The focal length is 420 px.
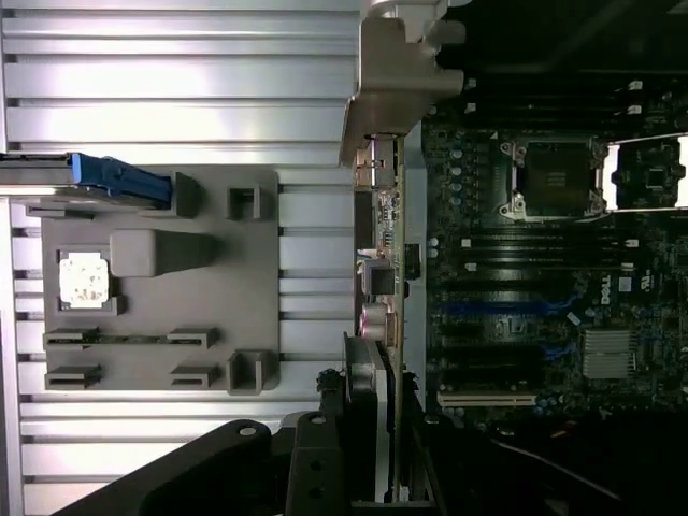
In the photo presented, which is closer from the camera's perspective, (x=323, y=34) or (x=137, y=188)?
(x=137, y=188)

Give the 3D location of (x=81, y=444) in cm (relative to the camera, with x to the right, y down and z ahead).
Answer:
(-25.5, 17.7, 40.8)

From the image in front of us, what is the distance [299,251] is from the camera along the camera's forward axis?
398 millimetres

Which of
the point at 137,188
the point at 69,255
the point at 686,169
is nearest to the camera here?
the point at 137,188

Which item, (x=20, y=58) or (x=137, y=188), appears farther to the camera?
(x=20, y=58)

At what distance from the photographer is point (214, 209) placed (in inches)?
15.40

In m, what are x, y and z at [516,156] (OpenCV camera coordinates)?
(0.154, -0.095, 0.374)

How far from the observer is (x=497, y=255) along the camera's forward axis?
38.0 centimetres

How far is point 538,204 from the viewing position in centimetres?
37.7

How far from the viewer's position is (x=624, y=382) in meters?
0.390

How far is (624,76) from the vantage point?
370mm

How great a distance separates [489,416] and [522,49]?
31.5cm

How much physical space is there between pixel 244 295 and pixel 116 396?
0.161m

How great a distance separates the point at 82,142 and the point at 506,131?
15.33 inches

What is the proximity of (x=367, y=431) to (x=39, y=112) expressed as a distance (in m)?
0.436

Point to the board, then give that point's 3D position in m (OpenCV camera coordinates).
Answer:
(505, 270), at (0.147, 0.007, 0.381)

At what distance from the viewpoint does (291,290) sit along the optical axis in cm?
40.0

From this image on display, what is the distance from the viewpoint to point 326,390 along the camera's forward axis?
0.138 metres
